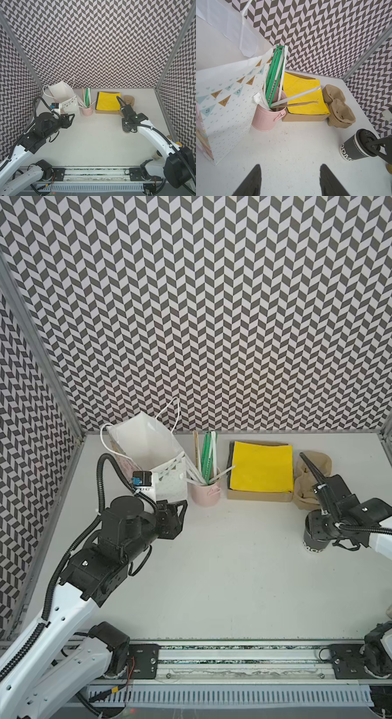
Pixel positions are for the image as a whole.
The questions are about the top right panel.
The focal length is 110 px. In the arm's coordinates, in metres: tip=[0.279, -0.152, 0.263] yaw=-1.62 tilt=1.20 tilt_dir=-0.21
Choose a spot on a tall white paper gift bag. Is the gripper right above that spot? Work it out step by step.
Tall white paper gift bag: at (221, 110)
Going straight down, the gripper lands at: (250, 194)
Error right in the image ≈ -0.077 m
Error up in the image ≈ 0.068 m
Image right, in the arm's axes = (cos(yaw), sin(yaw)) = (cos(-1.62), sin(-1.62)) = (-0.049, -0.999)
Image up, in the arm's axes = (-sin(yaw), cos(yaw)) = (0.999, -0.049)
Move = error right · image right + error up · image up = -0.077 · (-0.049, -0.999) + 0.068 · (0.999, -0.049) = (0.072, 0.074) m
Goal = tip + move = (0.279, -0.152) + (0.072, 0.074) = (0.351, -0.078) m
Distance to move = √(0.072² + 0.074²) = 0.103 m
Lined up (within 0.02 m)? 0.103 ≥ 0.02, so no
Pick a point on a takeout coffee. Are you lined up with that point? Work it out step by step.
Takeout coffee: at (355, 149)
Going straight down, the gripper lands at: (250, 194)
Error right in the image ≈ 0.320 m
Error up in the image ≈ 0.119 m
Image right, in the arm's axes = (cos(yaw), sin(yaw)) = (cos(-1.62), sin(-1.62)) = (-0.049, -0.999)
Image up, in the arm's axes = (-sin(yaw), cos(yaw)) = (0.999, -0.049)
Move = error right · image right + error up · image up = 0.320 · (-0.049, -0.999) + 0.119 · (0.999, -0.049) = (0.103, -0.326) m
Goal = tip + move = (0.279, -0.152) + (0.103, -0.326) = (0.382, -0.478) m
Distance to move = √(0.103² + (-0.326)²) = 0.342 m
Lined up (within 0.02 m)? 0.342 ≥ 0.02, so no
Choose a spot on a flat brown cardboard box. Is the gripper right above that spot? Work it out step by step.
Flat brown cardboard box: at (304, 117)
Going straight down, the gripper lands at: (250, 194)
Error right in the image ≈ 0.162 m
Error up in the image ≈ 0.235 m
Image right, in the arm's axes = (cos(yaw), sin(yaw)) = (cos(-1.62), sin(-1.62)) = (-0.049, -0.999)
Image up, in the arm's axes = (-sin(yaw), cos(yaw)) = (0.999, -0.049)
Move = error right · image right + error up · image up = 0.162 · (-0.049, -0.999) + 0.235 · (0.999, -0.049) = (0.227, -0.173) m
Goal = tip + move = (0.279, -0.152) + (0.227, -0.173) = (0.506, -0.325) m
Distance to move = √(0.227² + (-0.173)²) = 0.285 m
Lined up (within 0.02 m)? 0.285 ≥ 0.02, so no
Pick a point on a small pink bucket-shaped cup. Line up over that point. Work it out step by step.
Small pink bucket-shaped cup: at (266, 118)
Going straight down, the gripper lands at: (250, 194)
Error right in the image ≈ 0.002 m
Error up in the image ≈ 0.158 m
Image right, in the arm's axes = (cos(yaw), sin(yaw)) = (cos(-1.62), sin(-1.62)) = (-0.049, -0.999)
Image up, in the arm's axes = (-sin(yaw), cos(yaw)) = (0.999, -0.049)
Move = error right · image right + error up · image up = 0.002 · (-0.049, -0.999) + 0.158 · (0.999, -0.049) = (0.158, -0.010) m
Goal = tip + move = (0.279, -0.152) + (0.158, -0.010) = (0.437, -0.162) m
Distance to move = √(0.158² + (-0.010)²) = 0.158 m
Lined up already (within 0.02 m)? 0.158 ≥ 0.02, so no
